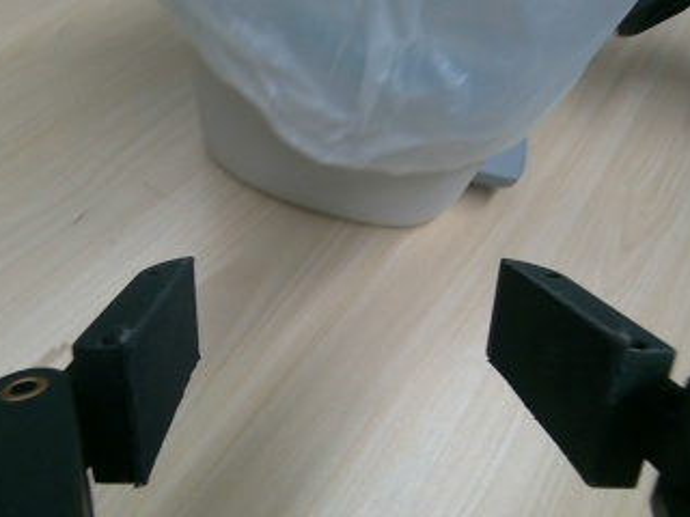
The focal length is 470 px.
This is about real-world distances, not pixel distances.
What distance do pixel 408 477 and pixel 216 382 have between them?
106 mm

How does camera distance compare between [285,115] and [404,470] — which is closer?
[285,115]

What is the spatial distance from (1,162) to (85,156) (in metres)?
0.05

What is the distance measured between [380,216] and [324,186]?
4.2 cm

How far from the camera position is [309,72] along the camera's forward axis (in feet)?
0.52

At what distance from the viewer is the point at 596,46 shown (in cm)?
19.1

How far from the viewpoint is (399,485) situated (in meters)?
0.23

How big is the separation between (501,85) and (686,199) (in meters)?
0.28

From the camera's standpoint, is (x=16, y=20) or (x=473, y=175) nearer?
(x=473, y=175)

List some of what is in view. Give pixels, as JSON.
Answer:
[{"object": "clear bag", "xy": [406, 74]}]

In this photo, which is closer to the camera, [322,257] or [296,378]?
[296,378]

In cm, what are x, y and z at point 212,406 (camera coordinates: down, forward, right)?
(7.4, 22.8, -6.6)

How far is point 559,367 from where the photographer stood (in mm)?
85

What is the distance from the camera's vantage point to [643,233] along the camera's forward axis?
34.0 centimetres

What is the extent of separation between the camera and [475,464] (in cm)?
24.1

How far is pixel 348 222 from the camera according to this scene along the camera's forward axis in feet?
0.98

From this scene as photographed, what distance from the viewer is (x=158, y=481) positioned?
20.7 centimetres

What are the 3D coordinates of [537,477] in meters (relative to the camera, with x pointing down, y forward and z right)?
(0.110, 0.243, 0.096)
